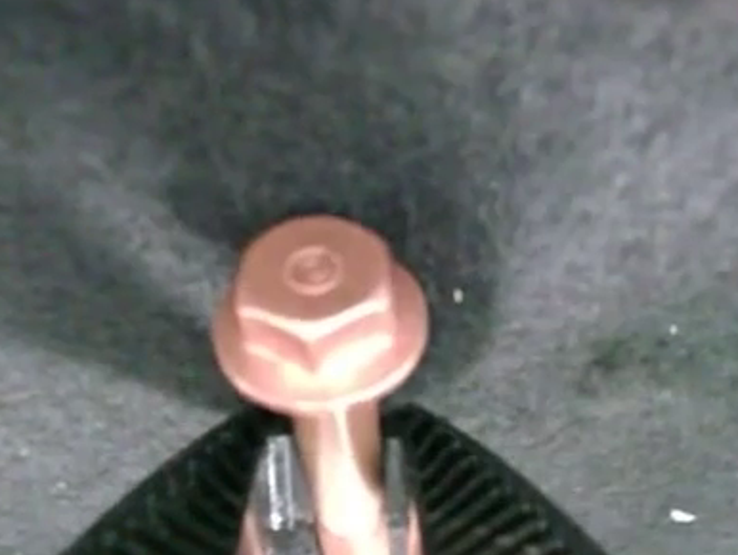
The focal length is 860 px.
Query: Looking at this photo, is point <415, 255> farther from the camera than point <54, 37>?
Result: Yes.
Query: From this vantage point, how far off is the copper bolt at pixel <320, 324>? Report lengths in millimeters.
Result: 86 mm, roughly.
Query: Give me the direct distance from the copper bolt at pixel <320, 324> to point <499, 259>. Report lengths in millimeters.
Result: Somewhere around 29 mm.
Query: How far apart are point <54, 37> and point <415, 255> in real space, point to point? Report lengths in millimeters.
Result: About 46 mm, straight-line.
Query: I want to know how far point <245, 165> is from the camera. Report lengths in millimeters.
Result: Around 94 mm.
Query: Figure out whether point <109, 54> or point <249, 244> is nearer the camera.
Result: point <109, 54>
